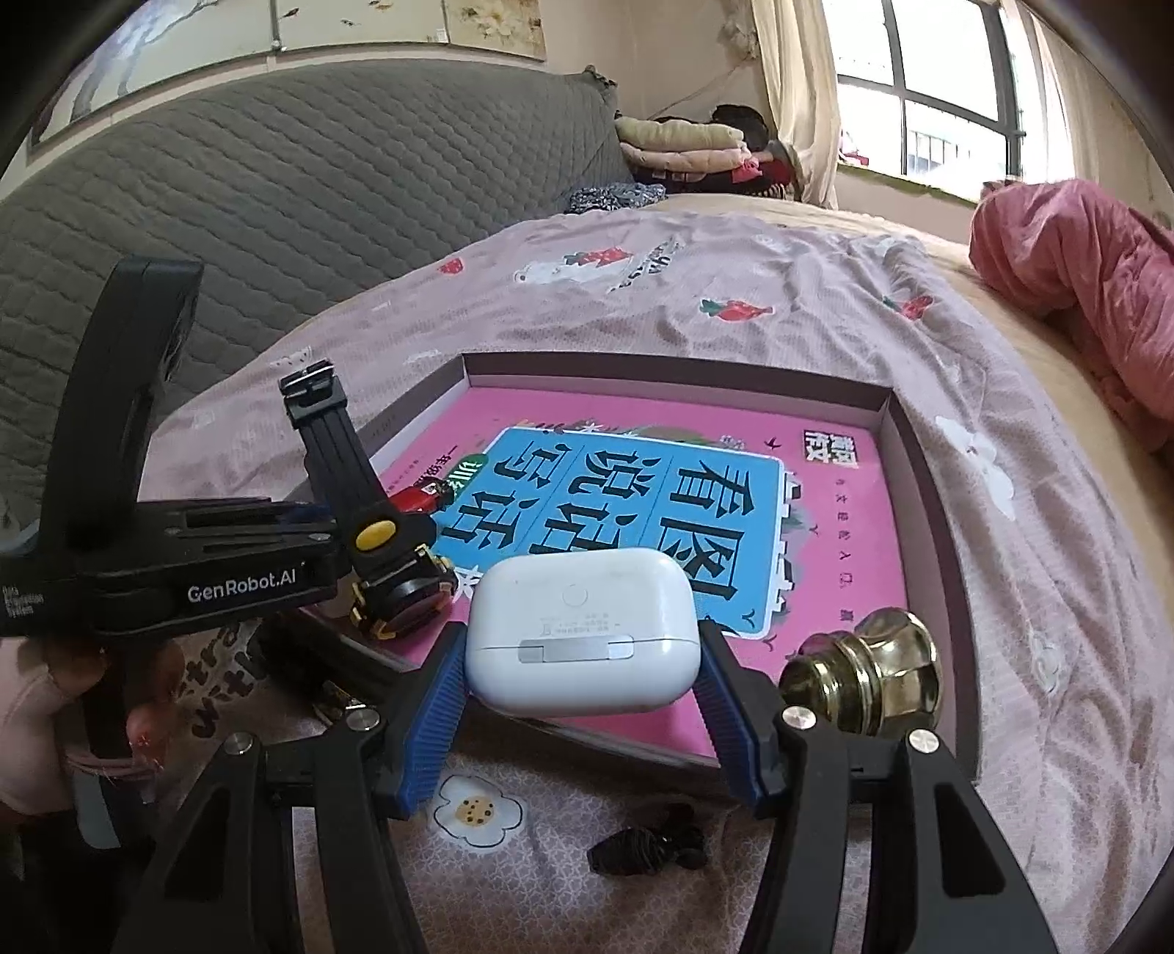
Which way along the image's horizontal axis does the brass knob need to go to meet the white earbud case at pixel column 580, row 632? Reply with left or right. left
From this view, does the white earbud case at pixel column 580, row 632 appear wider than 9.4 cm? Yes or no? no
